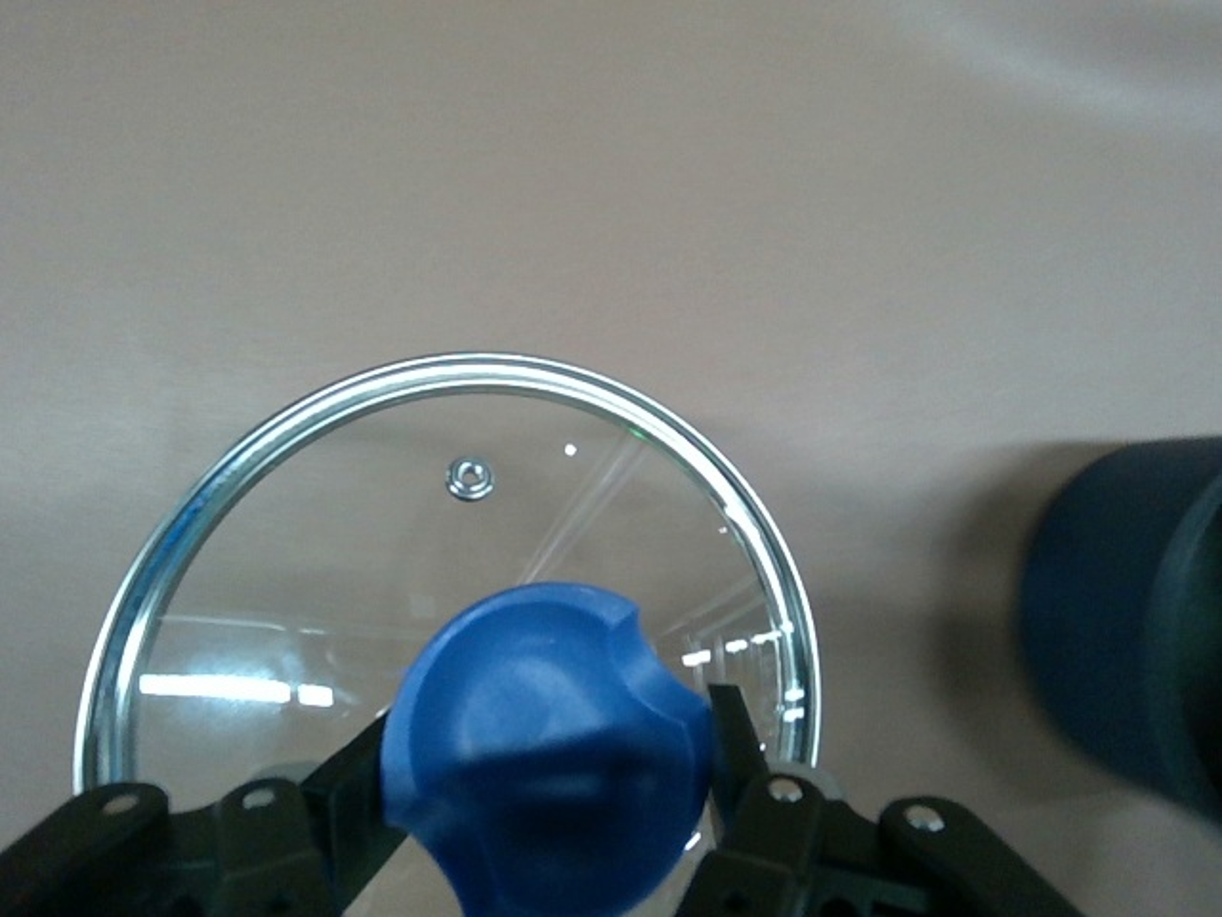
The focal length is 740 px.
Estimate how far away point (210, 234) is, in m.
0.29
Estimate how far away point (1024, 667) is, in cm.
32.9
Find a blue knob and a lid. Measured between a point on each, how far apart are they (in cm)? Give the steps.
Blue knob: pixel (548, 753), depth: about 12.8 cm
Lid: pixel (455, 478), depth: about 29.4 cm
Gap across the image: about 6.9 cm
Depth gap = 29.4 - 12.8 = 16.6 cm
Distance = sqrt(gap across the image^2 + depth gap^2) = sqrt(6.9^2 + 16.6^2) = 18.0 cm
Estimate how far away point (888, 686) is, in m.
0.32
